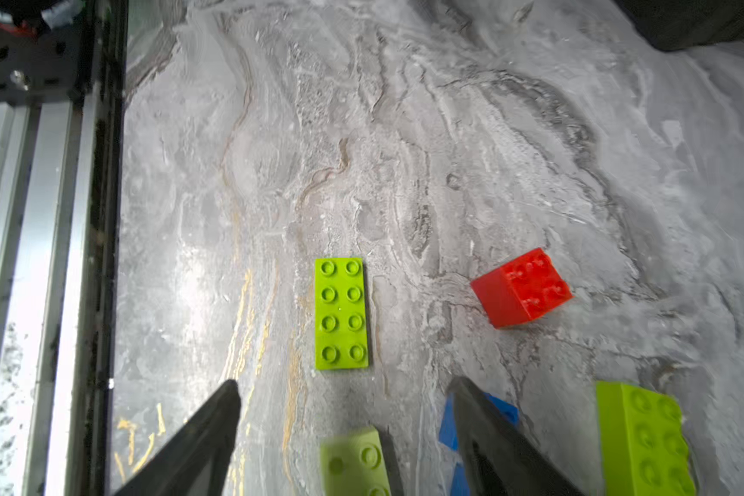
Which sits closer to the frame's right border: the longer lime green brick near x=642, y=437 or the small pale green brick near x=354, y=473? Return JSON.
Answer: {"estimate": "the longer lime green brick"}
If a flashlight at the small pale green brick near x=354, y=473 were aimed straight at the longer lime green brick near x=642, y=437, which way across the photo would its beam point, right or left? Return JSON.
Answer: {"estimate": "right"}
